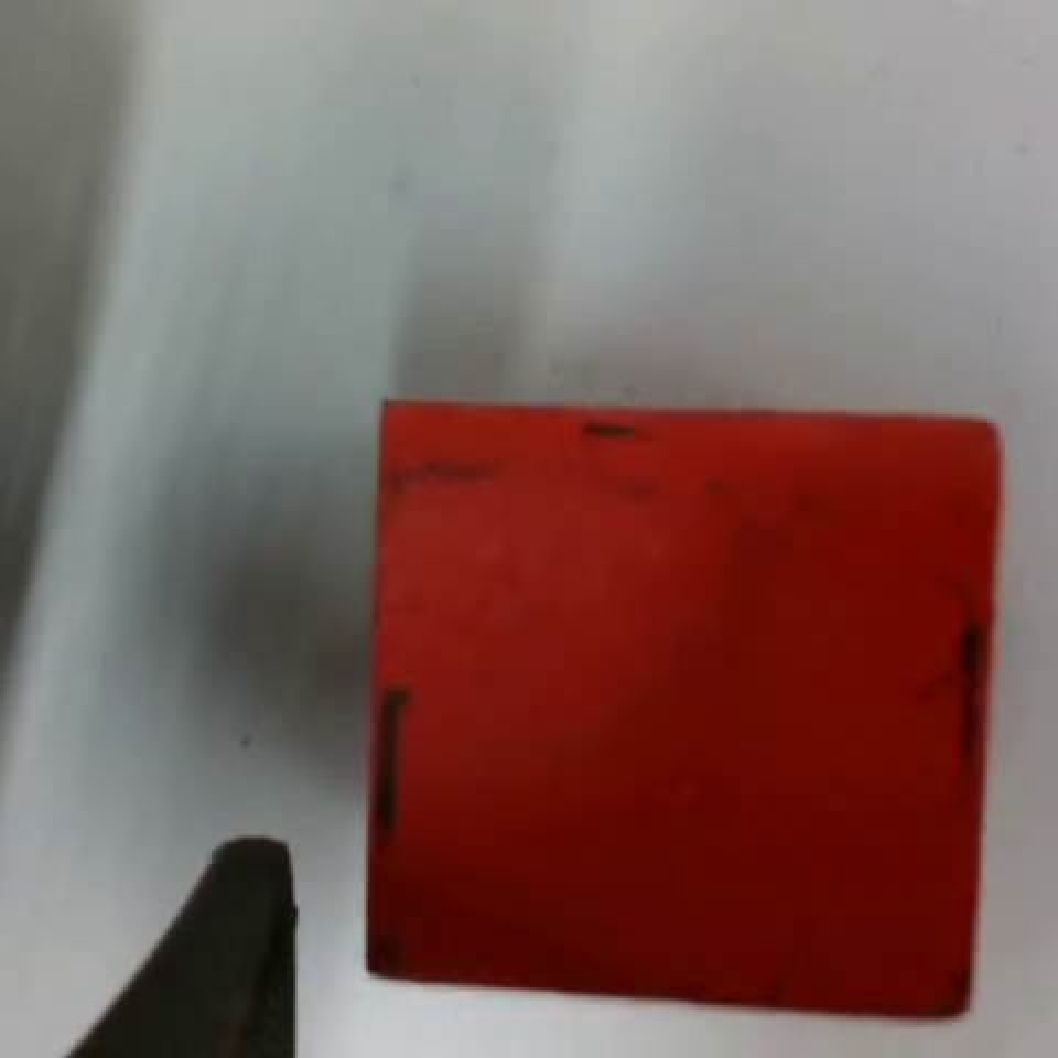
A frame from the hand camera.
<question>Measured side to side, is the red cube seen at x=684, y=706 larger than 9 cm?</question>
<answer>No</answer>
